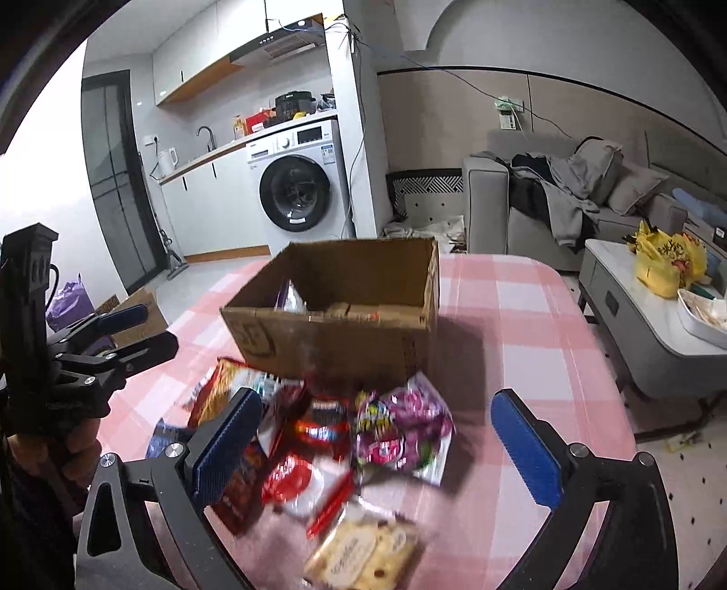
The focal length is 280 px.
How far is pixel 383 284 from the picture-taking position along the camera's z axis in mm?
382

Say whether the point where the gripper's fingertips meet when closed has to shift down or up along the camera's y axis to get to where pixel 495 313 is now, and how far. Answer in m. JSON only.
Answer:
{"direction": "up", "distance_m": 0.037}

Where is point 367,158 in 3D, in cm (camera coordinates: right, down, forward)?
(-6.2, -99.0, 158.0)

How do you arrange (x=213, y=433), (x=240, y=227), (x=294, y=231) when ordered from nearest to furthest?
1. (x=213, y=433)
2. (x=294, y=231)
3. (x=240, y=227)

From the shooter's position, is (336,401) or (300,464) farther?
(336,401)

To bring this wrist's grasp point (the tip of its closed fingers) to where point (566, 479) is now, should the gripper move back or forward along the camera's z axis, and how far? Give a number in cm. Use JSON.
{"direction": "back", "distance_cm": 7.6}

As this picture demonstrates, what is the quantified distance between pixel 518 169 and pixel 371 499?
65.73 inches

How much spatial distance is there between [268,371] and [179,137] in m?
3.32

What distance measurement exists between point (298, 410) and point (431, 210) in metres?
2.24

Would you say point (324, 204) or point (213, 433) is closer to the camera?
point (213, 433)

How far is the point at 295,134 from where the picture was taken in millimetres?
1484

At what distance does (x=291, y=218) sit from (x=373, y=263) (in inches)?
66.57

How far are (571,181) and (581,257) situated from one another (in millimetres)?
457

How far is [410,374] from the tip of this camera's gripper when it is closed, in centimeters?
10.9

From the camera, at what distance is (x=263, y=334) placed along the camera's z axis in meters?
0.26

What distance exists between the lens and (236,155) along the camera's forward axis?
1.72 meters

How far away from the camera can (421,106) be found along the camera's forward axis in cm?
170.8

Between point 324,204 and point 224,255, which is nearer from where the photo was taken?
point 324,204

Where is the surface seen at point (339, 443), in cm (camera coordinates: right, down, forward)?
(-3.3, 11.3, 22.3)

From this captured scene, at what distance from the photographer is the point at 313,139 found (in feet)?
4.88

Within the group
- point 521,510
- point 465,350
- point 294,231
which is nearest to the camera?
point 521,510

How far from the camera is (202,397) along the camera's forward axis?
214 millimetres

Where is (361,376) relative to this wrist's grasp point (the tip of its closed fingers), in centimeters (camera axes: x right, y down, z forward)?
(-1.6, 2.1, 12.5)

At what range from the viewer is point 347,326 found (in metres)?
0.22

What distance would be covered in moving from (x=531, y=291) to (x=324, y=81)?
2.43 meters

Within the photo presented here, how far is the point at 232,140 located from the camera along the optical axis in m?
2.14

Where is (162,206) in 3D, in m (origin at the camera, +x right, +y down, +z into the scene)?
(-2.246, -1.121, 2.102)
